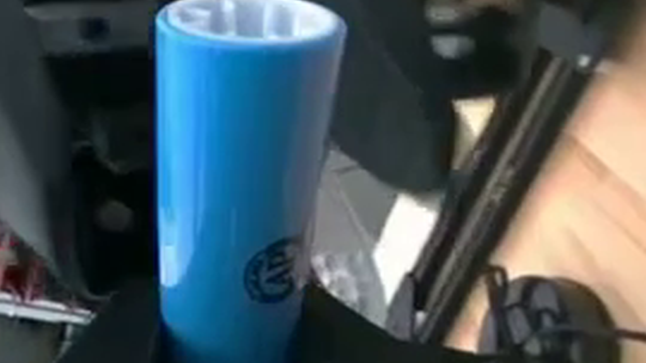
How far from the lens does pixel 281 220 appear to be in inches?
3.07

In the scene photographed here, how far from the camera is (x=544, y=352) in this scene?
0.61 m

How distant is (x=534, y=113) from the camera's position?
0.70 metres

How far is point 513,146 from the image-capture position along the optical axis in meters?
0.72

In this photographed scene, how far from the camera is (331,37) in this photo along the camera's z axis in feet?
0.24

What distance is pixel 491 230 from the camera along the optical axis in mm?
727

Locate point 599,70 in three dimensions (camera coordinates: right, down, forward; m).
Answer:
(0.208, -0.086, 0.660)

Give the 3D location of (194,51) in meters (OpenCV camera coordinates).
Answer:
(-0.012, -0.012, 0.069)

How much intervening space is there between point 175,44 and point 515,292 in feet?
1.98

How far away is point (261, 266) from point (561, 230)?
2.012 feet

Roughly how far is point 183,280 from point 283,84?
0.02 meters

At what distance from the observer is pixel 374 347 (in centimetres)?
8.4

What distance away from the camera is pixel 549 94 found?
0.69 meters

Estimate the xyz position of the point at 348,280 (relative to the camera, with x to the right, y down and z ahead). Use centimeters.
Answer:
(1.3, 6.0, 48.0)

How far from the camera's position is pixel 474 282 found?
749 mm
